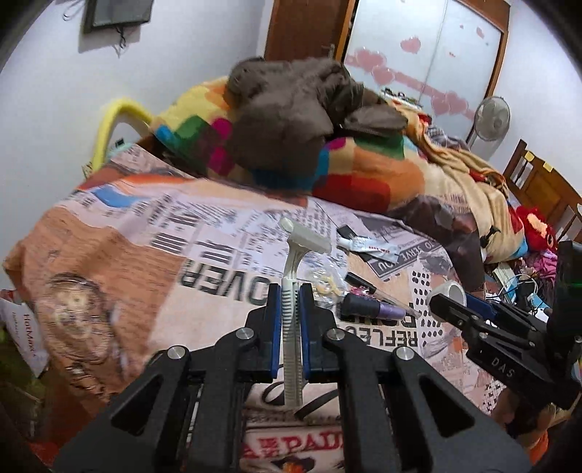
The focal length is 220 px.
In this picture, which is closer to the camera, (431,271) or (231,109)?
(431,271)

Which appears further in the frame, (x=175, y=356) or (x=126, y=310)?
(x=126, y=310)

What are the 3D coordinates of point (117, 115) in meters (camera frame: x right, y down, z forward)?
(-0.910, -0.624, 0.769)

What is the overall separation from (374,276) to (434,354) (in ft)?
0.499

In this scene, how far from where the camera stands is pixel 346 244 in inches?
13.04

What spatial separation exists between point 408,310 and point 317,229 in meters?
0.191

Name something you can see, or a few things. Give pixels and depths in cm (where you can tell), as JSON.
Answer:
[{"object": "white disposable razor", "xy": [293, 277]}, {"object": "brown jacket", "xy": [291, 116], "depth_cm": 34.1}, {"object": "colourful patchwork blanket", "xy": [364, 175], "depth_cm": 46.3}, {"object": "fan", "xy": [491, 118]}]

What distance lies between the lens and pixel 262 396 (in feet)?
0.604

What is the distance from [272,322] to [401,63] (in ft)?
7.314

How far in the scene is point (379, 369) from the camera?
0.202 feet

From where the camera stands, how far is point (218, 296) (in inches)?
9.96

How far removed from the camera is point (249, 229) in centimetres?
33.9

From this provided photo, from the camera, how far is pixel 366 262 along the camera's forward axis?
1.074 ft

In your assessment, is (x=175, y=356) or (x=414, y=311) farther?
(x=414, y=311)

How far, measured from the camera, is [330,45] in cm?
182.5

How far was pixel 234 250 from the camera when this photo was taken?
307 millimetres

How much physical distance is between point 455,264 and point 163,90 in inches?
67.17

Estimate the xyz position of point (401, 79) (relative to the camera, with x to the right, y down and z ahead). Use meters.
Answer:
(0.978, -1.389, 1.462)
